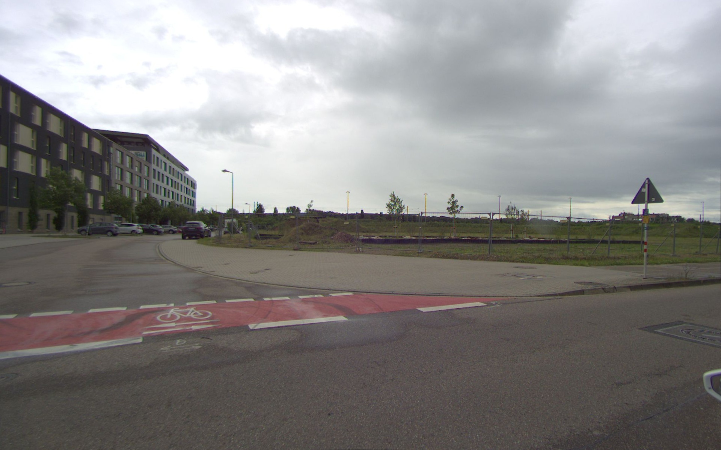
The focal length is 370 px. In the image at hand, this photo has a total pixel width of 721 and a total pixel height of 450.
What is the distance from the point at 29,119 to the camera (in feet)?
145

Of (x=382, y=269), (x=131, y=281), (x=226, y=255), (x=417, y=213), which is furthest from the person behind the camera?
(x=417, y=213)

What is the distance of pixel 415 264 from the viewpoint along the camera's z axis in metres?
12.5

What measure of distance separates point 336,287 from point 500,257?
9.59 metres

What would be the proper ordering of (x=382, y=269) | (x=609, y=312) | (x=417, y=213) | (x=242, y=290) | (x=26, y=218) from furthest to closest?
1. (x=26, y=218)
2. (x=417, y=213)
3. (x=382, y=269)
4. (x=242, y=290)
5. (x=609, y=312)

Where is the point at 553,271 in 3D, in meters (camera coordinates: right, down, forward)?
(5.60, 1.23, 10.89)

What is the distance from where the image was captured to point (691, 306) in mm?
6986

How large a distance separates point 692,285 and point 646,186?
2.96m

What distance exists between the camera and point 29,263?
39.2 ft

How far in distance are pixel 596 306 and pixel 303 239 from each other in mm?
19992

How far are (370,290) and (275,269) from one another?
420 centimetres

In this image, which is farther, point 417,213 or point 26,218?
point 26,218

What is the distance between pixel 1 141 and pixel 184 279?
4713 cm

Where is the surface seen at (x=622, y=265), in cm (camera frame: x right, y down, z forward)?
(917, 128, 1310)

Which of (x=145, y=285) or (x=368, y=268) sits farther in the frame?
(x=368, y=268)

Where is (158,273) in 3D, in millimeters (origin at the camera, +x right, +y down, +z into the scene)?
(-5639, 1209, 10180)

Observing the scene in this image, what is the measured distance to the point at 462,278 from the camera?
9.41 m

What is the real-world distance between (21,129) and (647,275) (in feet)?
194

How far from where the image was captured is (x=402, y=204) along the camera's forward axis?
50251 millimetres

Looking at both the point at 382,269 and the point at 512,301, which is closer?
the point at 512,301

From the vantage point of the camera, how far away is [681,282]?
398 inches

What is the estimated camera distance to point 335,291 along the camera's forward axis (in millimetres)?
7739

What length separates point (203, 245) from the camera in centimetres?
2155
